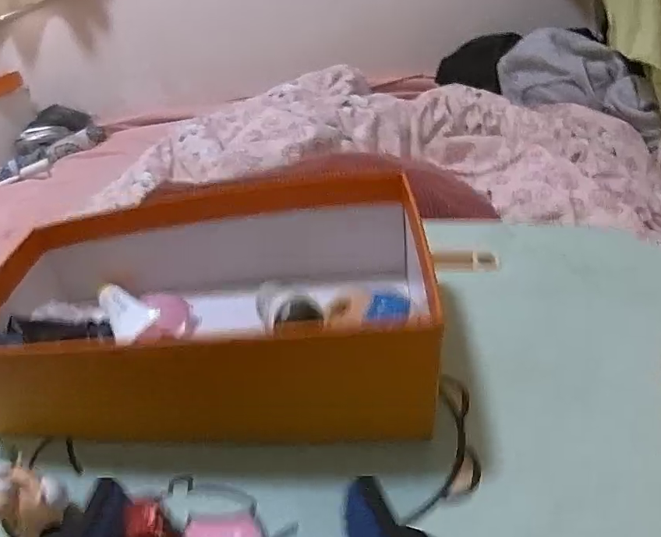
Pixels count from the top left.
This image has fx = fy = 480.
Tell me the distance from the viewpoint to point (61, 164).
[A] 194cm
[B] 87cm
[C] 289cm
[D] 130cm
[D] 130cm
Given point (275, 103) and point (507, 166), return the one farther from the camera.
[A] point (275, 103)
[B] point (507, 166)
[A] point (275, 103)
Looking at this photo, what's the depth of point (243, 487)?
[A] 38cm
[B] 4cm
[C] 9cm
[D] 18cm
[D] 18cm
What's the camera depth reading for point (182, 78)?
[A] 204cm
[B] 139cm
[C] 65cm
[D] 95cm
[B] 139cm
